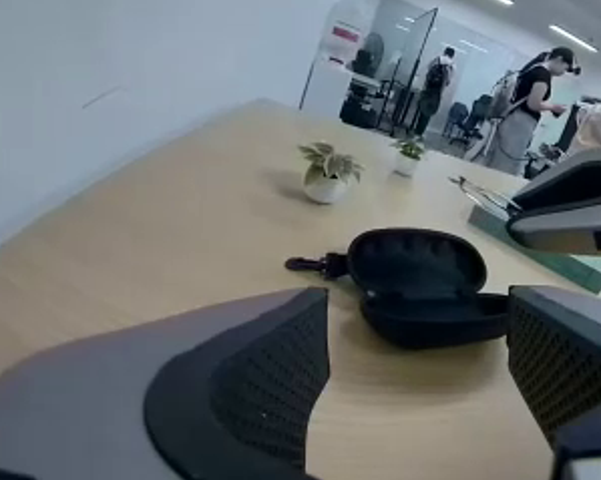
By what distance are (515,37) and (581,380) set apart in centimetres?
542.2

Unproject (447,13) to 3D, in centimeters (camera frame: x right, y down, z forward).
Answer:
(206.7, -347.6, 339.4)

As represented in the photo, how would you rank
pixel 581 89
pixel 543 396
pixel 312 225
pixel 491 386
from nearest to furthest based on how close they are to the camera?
1. pixel 543 396
2. pixel 491 386
3. pixel 312 225
4. pixel 581 89

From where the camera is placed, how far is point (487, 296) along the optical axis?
0.915ft

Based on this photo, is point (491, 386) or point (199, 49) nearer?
point (491, 386)

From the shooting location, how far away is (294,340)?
95 millimetres

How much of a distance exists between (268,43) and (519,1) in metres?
5.026

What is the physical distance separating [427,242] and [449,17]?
5.001 meters

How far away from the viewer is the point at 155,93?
19.28 inches

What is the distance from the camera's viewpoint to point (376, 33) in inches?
152.97

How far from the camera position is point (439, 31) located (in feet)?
11.626

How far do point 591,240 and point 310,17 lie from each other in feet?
5.316

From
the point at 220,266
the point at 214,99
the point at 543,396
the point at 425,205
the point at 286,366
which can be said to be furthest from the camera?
the point at 214,99

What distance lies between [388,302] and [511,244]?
31.4cm

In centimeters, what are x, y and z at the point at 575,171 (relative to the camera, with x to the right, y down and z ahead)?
(21.1, -4.0, 16.9)

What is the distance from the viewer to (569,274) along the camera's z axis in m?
0.361

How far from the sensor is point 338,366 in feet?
0.776

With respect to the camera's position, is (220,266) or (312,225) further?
(312,225)

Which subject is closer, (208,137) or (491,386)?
(491,386)

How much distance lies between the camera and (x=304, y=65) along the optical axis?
5.481ft

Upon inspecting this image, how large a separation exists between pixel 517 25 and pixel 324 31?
3863 millimetres

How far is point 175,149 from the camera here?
1.548 feet

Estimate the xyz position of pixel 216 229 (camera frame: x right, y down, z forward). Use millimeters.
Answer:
(-88, -9, 343)
